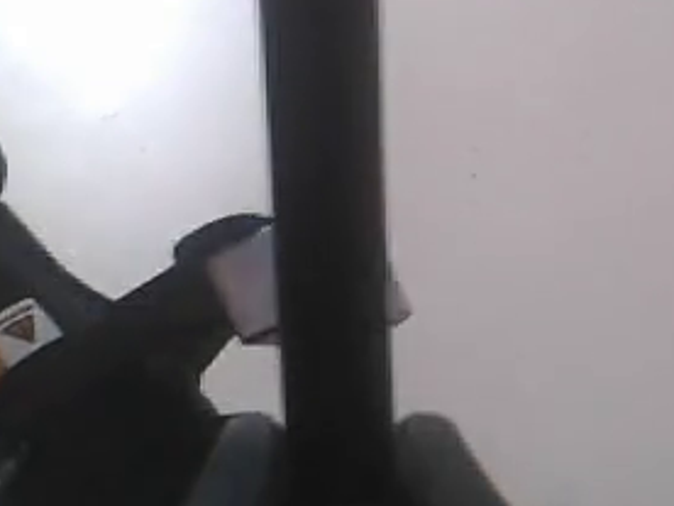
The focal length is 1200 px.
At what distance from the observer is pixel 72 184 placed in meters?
0.750

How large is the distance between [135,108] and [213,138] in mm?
72

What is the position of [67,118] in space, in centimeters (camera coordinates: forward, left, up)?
(80.1, 18.1, 9.0)

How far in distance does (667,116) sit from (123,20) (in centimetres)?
40.5

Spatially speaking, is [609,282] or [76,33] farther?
[76,33]

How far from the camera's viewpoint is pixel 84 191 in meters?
0.742

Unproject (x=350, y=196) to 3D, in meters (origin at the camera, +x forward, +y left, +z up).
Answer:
(0.097, -0.001, 0.005)

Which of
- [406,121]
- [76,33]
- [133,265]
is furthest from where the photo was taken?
[76,33]

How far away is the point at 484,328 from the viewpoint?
60.6 cm

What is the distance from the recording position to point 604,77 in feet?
2.418

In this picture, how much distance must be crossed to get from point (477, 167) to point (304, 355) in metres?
0.604

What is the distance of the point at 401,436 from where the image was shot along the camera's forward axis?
11.2 centimetres

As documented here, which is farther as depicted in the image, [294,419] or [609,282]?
[609,282]

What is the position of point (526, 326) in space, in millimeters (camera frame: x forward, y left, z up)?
(603, -94, -36)

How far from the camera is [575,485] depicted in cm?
53.3

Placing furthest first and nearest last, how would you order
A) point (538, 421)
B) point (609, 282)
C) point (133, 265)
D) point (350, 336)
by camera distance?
point (133, 265), point (609, 282), point (538, 421), point (350, 336)

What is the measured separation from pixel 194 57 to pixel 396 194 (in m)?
0.220

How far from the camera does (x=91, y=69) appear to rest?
0.841 m

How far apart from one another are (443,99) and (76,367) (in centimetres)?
45.2

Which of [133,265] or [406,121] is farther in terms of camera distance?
[406,121]

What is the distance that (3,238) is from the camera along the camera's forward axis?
1.218 feet

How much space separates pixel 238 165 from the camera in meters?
0.736

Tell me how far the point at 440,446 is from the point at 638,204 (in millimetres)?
567
